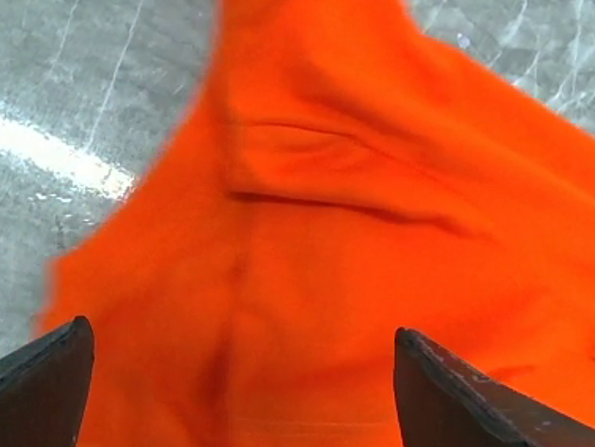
Operator: Distance the end effector must still advance to come level with the orange t-shirt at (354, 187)? Tell me briefly.
Robot: Close to 115 millimetres.
Operator: The orange t-shirt: left or right of the hand? Tell me briefly.
Robot: My answer: right.
